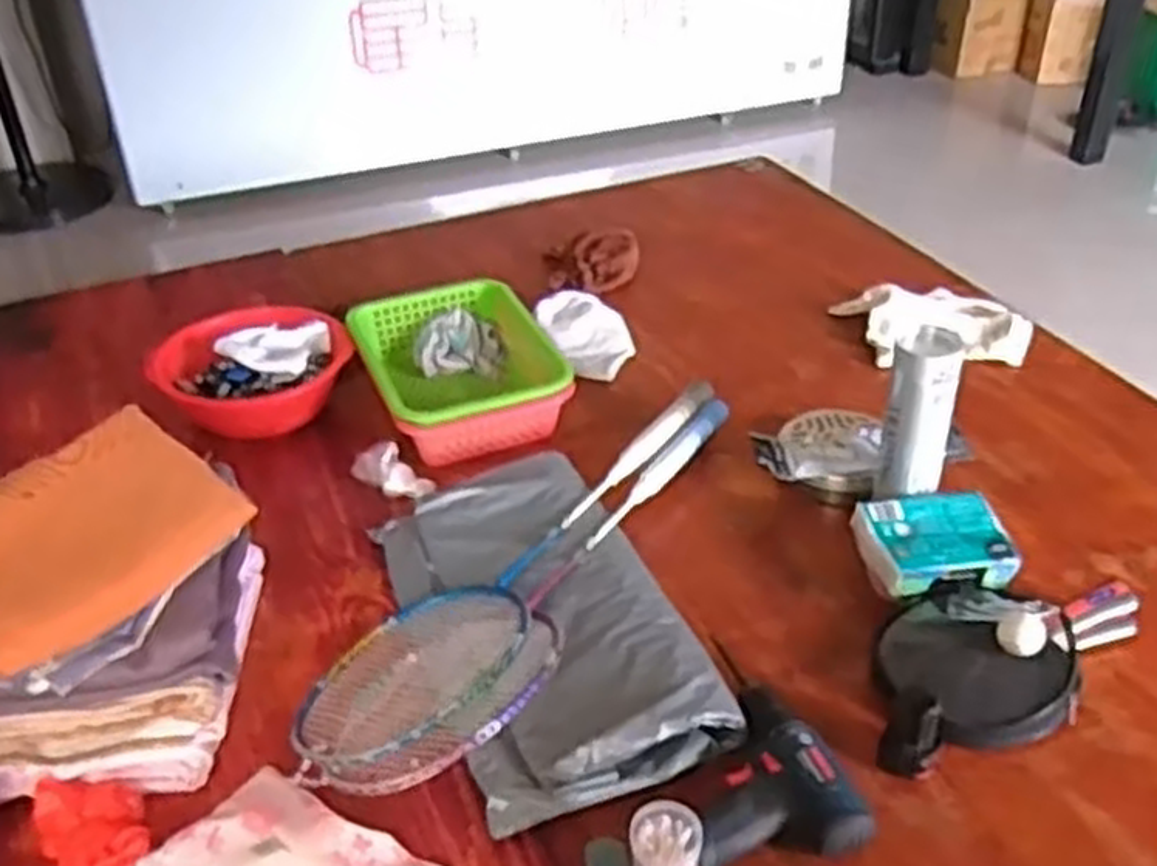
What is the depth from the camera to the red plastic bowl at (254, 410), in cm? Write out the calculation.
Opposite edges: (146, 356), (353, 356)
Real size across the view ≈ 26.3 cm
Apparent size = 353 - 146 = 207 px
Focal length ≈ 1130 px
Depth = focal length * real size / apparent size = 1130 * 26.3 / 207 = 143.6 cm
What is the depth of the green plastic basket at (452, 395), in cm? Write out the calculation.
Opposite edges: (369, 372), (542, 328)
Real size across the view ≈ 22.8 cm
Apparent size = sqrt((542 - 369)^2 + (372 - 328)^2) = 179 px
Depth = focal length * real size / apparent size = 1130 * 22.8 / 179 = 143.9 cm
